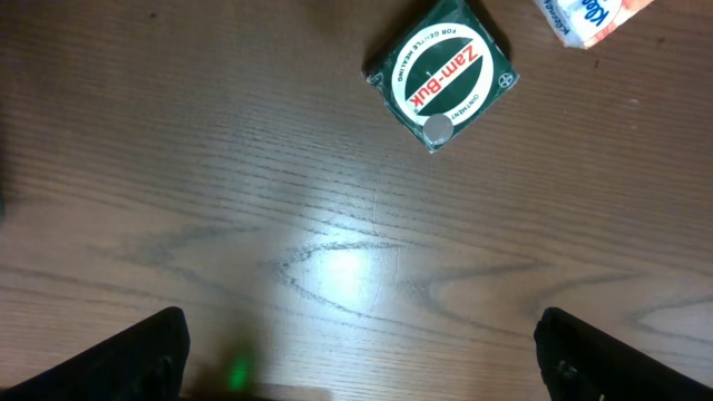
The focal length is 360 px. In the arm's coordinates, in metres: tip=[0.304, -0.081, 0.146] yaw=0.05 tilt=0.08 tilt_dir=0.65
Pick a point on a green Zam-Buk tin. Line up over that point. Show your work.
Green Zam-Buk tin: at (441, 77)
Going straight down, the gripper lands at: (343, 156)
Error right in the picture ≈ 0.054 m
Error up in the picture ≈ 0.052 m
Picture right, in the arm's axes = (cos(yaw), sin(yaw)) = (cos(0.05), sin(0.05)) = (0.999, 0.050)
Picture up, in the arm's axes = (-sin(yaw), cos(yaw)) = (-0.050, 0.999)
Move = error right × picture right + error up × picture up = 0.054 × (0.999, 0.050) + 0.052 × (-0.050, 0.999) = (0.051, 0.055) m
New position = tip + move = (0.304, -0.081) + (0.051, 0.055) = (0.355, -0.026) m
Length of the move = √(0.051² + 0.055²) = 0.075 m
Lined up to begin with (within 0.02 m)? 0.075 ≥ 0.02, so no
